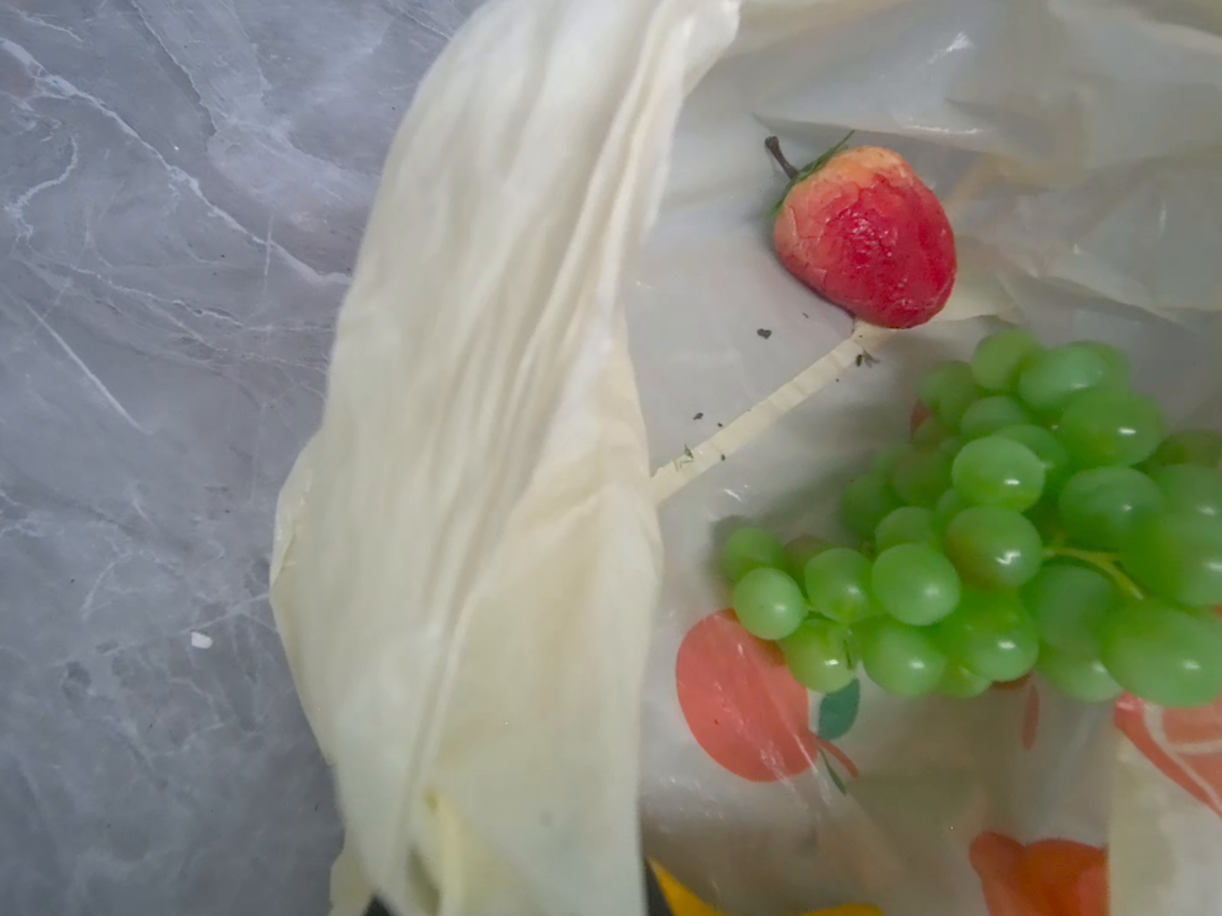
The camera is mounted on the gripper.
[request] Should the camera pan right to bring the red fruit at 861,223 to the centre of the shot?
[reply] yes
[request] For someone facing the lens head-on, which arm, right or left, would have to reach across their body to touch the stem at 1100,562?
[reply] right
[request] If the arm drove the camera straight at either of the red fruit at 861,223 or the stem at 1100,562 at the same speed, which would leave more time to stop before impact?
[reply] the red fruit
[request] A rope from the camera is just long enough to reach the stem at 1100,562. Would it reach the red fruit at 861,223 too?
[reply] no
[request] Measuring x from the photo's centre, increasing to the right, is the stem at 1100,562's horizontal error negative or positive?
[reply] positive
